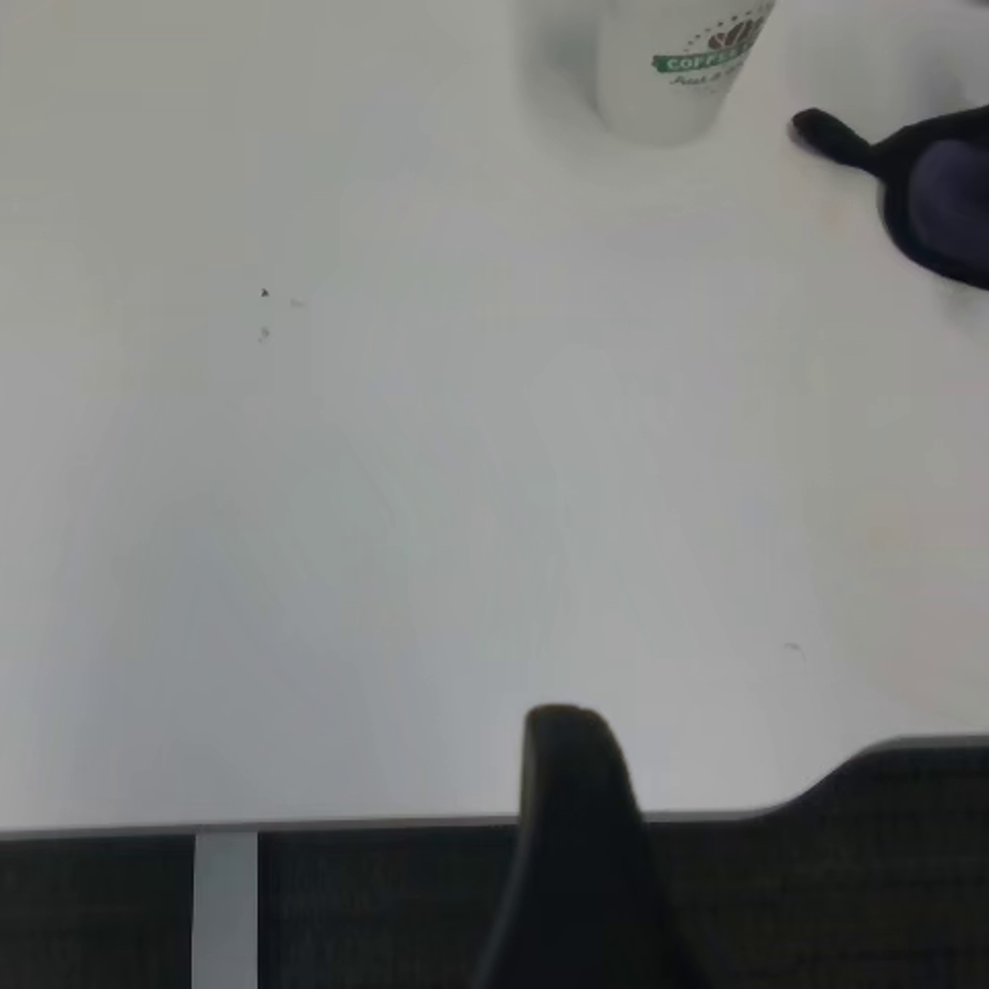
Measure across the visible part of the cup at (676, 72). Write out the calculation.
Physical span ≈ 6.3 cm
Edge pixels: (598, 72), (738, 72)
Apparent span = 738 - 598 = 140 px
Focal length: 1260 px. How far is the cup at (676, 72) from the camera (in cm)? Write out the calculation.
Depth = focal length × physical span / apparent span = 1260 × 6.3 / 140 = 56.7 cm
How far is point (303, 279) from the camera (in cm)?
57.4
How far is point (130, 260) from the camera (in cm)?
58.1
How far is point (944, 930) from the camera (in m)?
1.187
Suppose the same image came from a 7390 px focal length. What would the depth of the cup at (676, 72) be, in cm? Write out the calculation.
Depth = focal length × physical span / apparent span = 7390 × 6.3 / 140 = 332.6 cm
